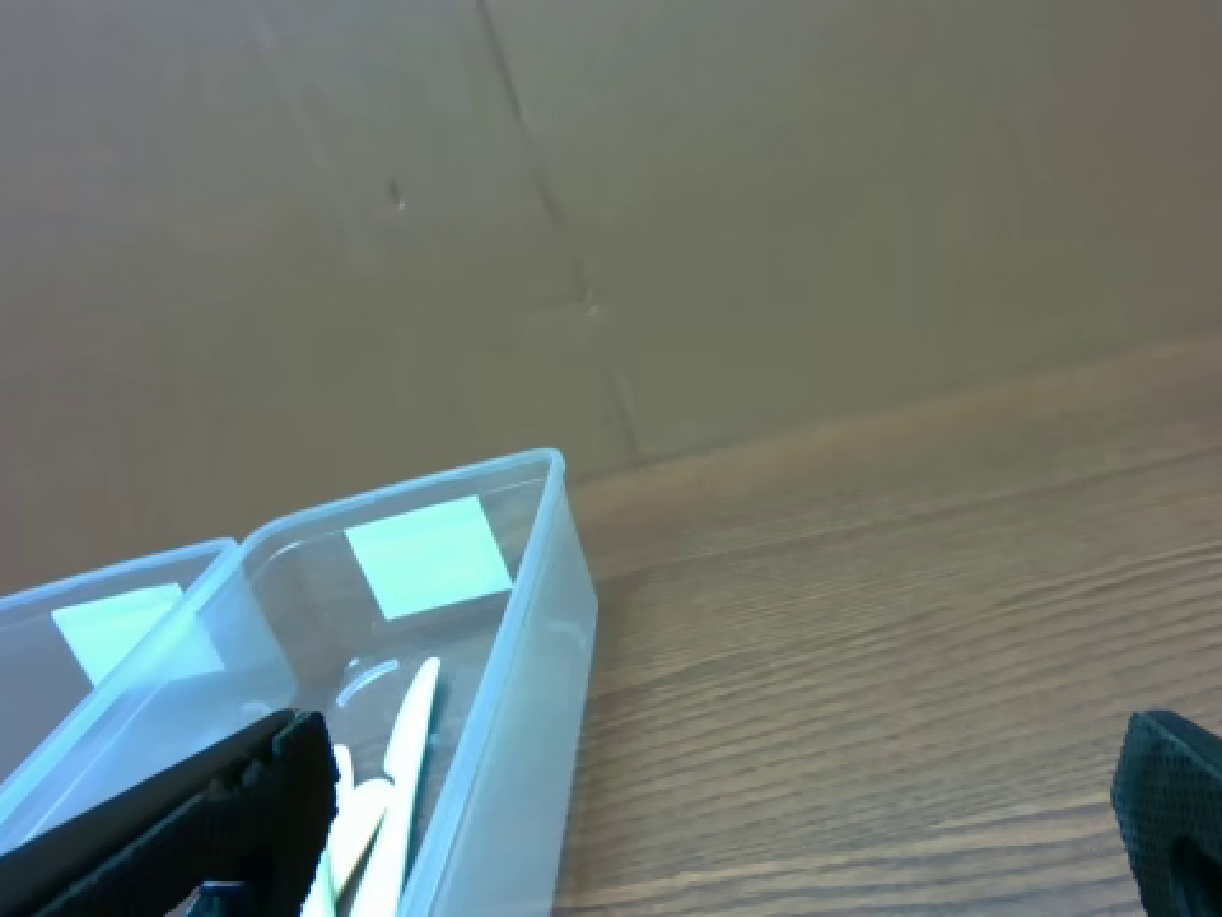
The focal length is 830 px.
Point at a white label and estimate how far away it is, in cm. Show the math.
Pixel: (428, 548)
Endpoints: (365, 575), (495, 540)
Span in pixels = √((495 - 365)² + (575 - 540)²) = 135 px
Real span ≈ 8.0 cm
Distance from the camera = focal length · real span / span in pixels = 830 · 8.0 / 135 = 49.2 cm
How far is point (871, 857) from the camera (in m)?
0.291
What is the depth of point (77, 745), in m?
0.322
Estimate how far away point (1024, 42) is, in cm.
51.8
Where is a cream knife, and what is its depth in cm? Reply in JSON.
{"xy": [383, 864], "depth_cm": 34.5}
